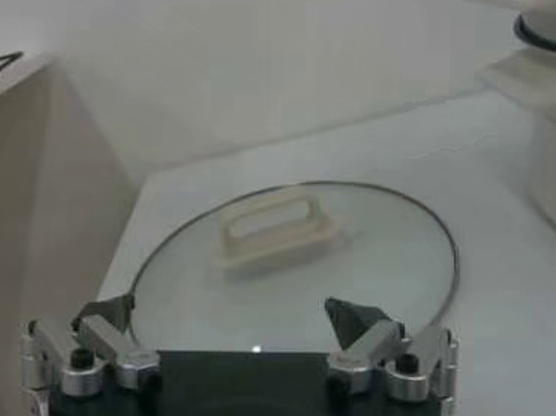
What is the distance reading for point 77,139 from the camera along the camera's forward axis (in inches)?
26.62

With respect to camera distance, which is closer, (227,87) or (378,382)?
(378,382)

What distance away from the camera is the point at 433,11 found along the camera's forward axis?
625 millimetres

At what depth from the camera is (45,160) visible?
688 millimetres

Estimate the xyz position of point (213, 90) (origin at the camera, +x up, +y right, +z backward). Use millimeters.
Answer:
(159, -88, -654)

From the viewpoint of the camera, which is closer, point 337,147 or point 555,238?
point 555,238

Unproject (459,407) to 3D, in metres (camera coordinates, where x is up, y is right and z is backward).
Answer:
(-0.111, 0.100, -0.296)

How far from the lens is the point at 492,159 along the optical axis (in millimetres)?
519

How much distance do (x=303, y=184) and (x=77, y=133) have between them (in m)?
0.342

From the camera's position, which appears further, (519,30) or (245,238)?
(245,238)

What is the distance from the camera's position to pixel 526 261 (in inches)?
15.20

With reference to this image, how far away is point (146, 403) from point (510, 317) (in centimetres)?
28.0

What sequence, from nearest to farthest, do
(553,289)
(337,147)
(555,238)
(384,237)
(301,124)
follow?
1. (553,289)
2. (555,238)
3. (384,237)
4. (337,147)
5. (301,124)

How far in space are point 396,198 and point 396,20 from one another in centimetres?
26.4

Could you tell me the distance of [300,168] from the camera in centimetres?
60.4

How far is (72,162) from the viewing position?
69.2 centimetres

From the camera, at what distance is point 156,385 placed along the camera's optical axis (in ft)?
0.470

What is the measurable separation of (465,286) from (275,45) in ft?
1.285

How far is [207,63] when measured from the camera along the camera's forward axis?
2.089 feet

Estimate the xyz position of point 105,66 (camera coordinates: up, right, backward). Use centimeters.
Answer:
(18.9, -23.0, -62.8)

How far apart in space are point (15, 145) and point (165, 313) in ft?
1.403

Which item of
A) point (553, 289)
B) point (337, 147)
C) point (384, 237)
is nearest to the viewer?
point (553, 289)

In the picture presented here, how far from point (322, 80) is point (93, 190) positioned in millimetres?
371
